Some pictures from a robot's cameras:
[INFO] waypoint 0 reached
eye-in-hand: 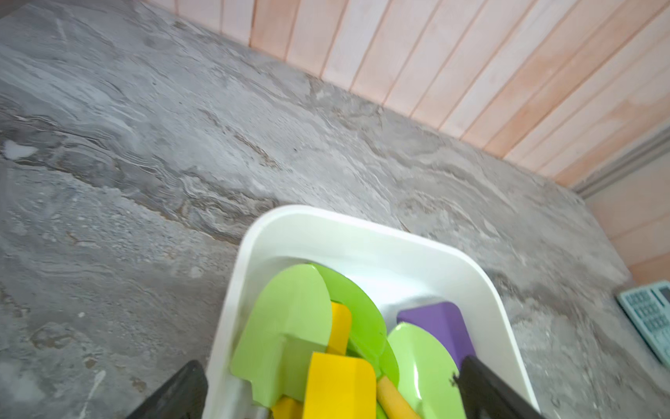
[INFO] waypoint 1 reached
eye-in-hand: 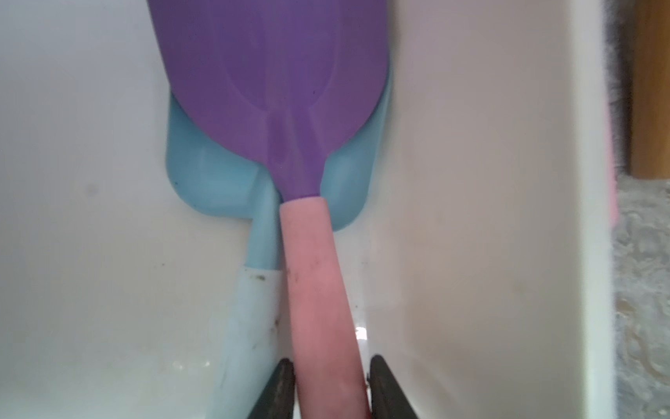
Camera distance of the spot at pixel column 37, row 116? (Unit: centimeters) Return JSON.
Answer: {"result_cm": 8.8}
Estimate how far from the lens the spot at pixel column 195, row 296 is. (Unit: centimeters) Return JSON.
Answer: {"result_cm": 9.7}
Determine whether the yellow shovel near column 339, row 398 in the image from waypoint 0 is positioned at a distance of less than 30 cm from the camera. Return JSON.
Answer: {"result": true}
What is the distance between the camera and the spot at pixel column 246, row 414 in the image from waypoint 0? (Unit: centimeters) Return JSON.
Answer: {"result_cm": 17.2}
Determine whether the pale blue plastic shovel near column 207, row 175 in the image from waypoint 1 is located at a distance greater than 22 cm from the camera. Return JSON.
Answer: {"result": false}
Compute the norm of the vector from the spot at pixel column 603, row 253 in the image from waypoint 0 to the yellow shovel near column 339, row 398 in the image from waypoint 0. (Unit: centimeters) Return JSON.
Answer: {"result_cm": 69.5}
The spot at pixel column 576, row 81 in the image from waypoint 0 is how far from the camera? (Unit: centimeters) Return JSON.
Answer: {"result_cm": 51.3}
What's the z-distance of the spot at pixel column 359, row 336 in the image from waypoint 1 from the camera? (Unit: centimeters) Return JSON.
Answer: {"result_cm": 10.9}
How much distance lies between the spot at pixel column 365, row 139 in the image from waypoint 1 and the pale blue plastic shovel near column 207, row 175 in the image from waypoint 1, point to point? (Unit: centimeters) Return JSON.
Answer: {"result_cm": 5.8}
